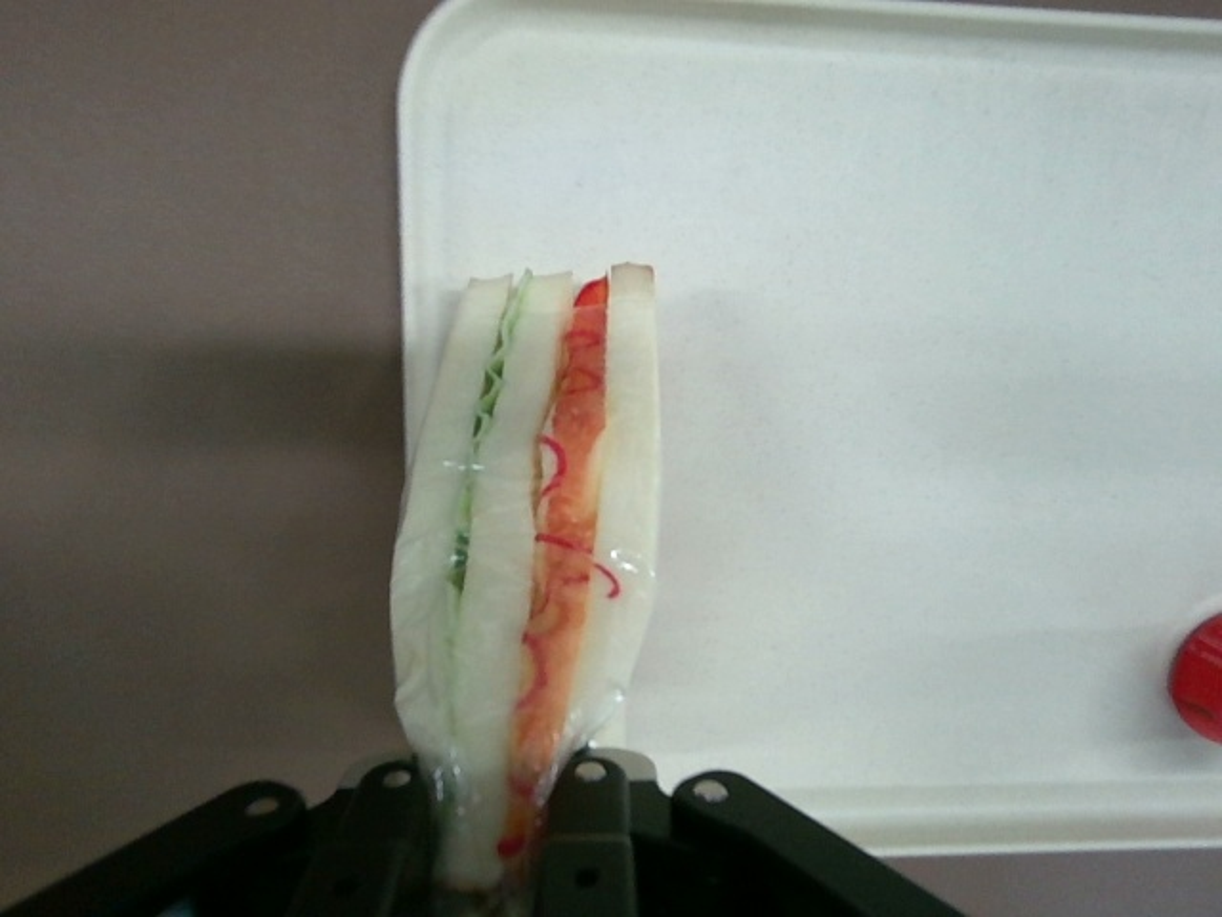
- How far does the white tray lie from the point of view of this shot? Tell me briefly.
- I'd estimate 23.2 centimetres.
